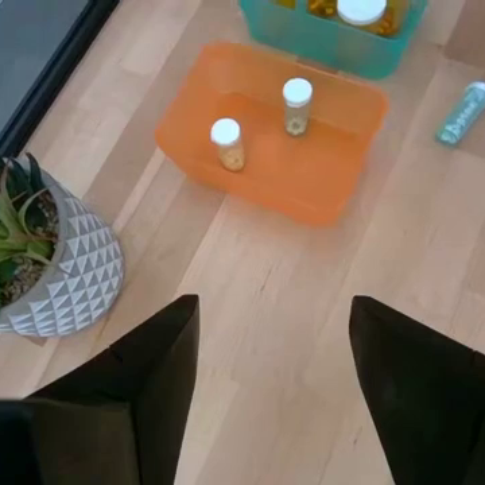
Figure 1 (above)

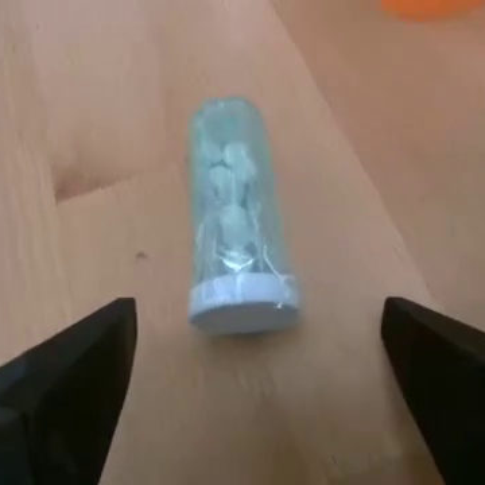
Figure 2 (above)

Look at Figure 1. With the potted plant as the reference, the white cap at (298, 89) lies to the right in the picture.
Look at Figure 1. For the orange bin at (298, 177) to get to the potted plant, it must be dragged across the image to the left.
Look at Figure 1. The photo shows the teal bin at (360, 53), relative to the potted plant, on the right.
